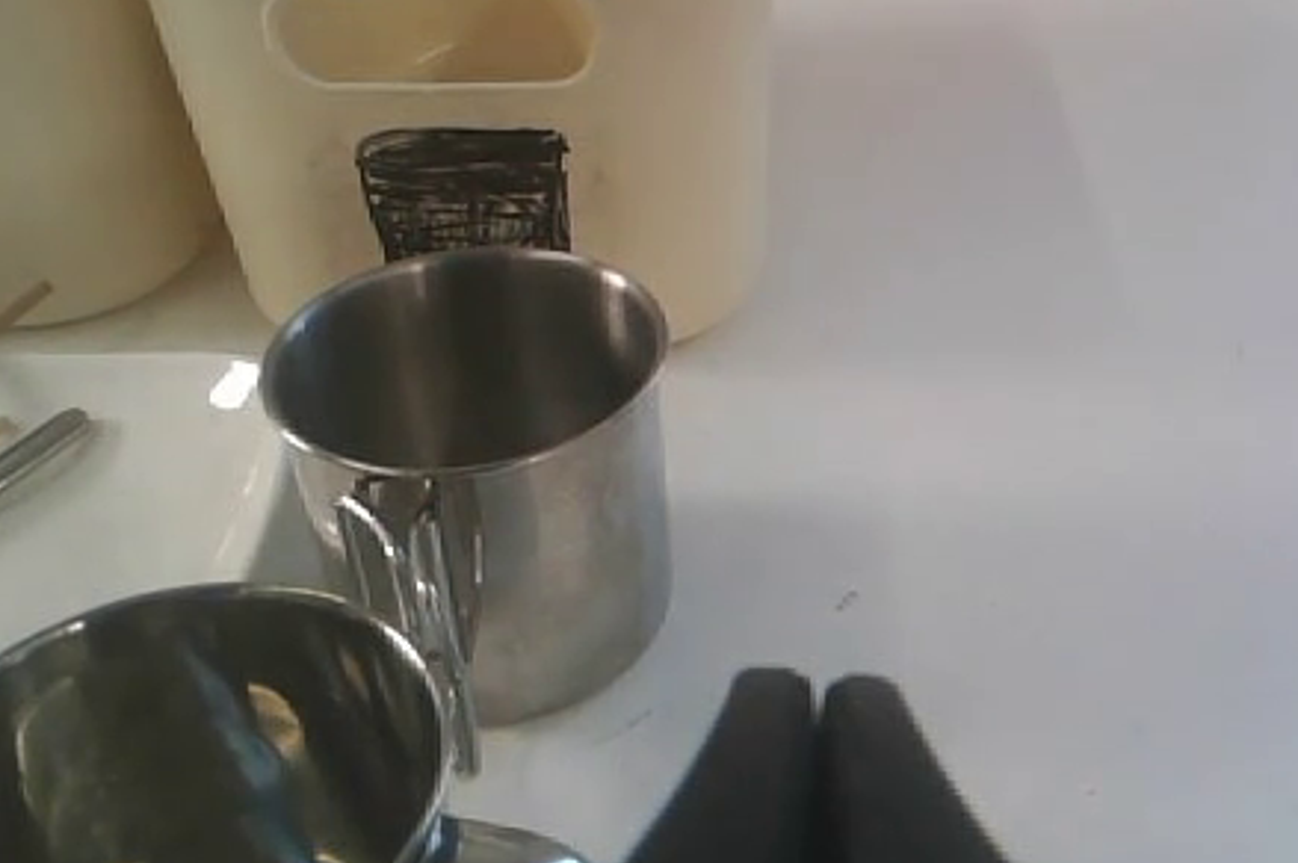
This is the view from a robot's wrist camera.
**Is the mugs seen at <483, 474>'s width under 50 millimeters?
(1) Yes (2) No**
2

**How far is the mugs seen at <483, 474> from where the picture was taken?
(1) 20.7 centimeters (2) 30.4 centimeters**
2

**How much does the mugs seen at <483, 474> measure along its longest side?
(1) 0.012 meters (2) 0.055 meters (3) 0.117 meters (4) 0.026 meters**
3

